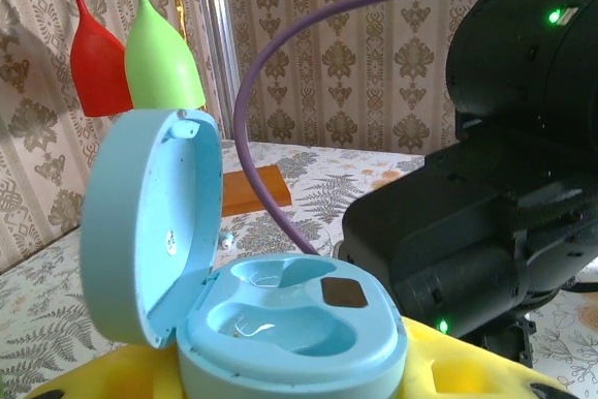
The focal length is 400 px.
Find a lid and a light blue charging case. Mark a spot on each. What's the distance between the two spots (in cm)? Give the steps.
Lid: at (152, 214), depth ≈ 7.6 cm
Light blue charging case: at (291, 341), depth ≈ 6.5 cm
Offset in the image plane ≈ 3.3 cm
Depth offset = 7.6 - 6.5 = 1.1 cm
Distance = sqrt(offset in the image plane^2 + depth offset^2) = sqrt(3.3^2 + 1.1^2) = 3.5 cm
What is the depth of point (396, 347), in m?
0.06
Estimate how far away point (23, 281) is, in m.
0.49
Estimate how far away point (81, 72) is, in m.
0.49
